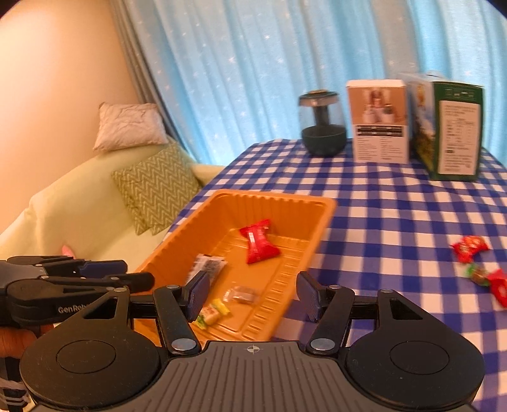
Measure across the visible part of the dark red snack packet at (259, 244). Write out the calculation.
Physical span ~ 5.6 cm
Endpoints: (252, 224), (264, 259)
Span in pixels = sqrt((264 - 252)**2 + (259 - 224)**2) = 37 px
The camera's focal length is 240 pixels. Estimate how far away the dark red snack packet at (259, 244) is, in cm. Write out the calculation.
Distance = focal length * physical span / span in pixels = 240 * 5.6 / 37 = 36.3 cm
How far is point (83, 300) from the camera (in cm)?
11.8
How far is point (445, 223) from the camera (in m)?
0.28
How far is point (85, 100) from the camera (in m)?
1.08
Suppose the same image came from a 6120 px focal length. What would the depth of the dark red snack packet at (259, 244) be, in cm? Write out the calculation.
Distance = focal length * physical span / span in pixels = 6120 * 5.6 / 37 = 926.3 cm
